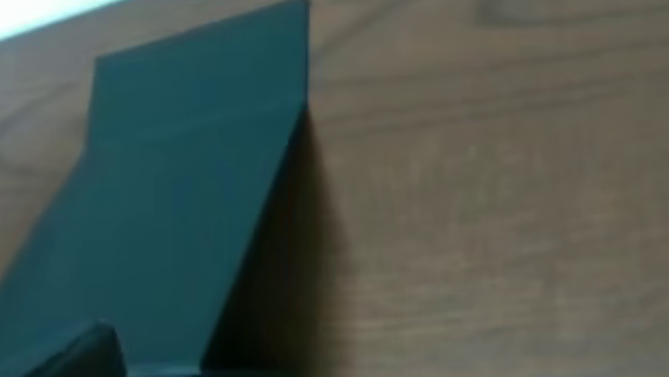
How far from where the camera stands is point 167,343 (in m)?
0.375

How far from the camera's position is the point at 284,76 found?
47.4cm

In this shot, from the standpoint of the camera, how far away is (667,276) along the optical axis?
316 mm

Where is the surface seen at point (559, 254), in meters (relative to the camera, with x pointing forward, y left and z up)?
(0.347, -0.114, -0.034)

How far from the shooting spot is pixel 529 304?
351 millimetres

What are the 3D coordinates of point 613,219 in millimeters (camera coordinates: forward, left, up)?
(335, -139, -16)

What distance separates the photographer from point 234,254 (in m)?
0.393

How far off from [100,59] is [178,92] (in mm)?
99

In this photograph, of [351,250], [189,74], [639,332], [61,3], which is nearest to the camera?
[639,332]

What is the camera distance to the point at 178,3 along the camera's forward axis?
553 mm

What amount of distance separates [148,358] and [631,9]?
30.6 centimetres

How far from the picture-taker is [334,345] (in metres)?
0.409

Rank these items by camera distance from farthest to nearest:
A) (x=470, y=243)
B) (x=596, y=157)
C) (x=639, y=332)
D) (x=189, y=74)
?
(x=189, y=74)
(x=470, y=243)
(x=596, y=157)
(x=639, y=332)

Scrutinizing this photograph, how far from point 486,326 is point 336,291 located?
9.4 cm

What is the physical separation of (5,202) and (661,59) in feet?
1.655

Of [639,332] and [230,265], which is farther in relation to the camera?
[230,265]

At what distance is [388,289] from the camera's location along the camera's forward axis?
1.307 feet

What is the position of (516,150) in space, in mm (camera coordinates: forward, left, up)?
(372, -99, 20)

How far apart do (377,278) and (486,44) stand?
0.484 feet

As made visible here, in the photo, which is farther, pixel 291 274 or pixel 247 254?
pixel 291 274

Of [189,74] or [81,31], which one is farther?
[81,31]

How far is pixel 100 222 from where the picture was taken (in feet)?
1.586

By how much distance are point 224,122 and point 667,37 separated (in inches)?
11.29
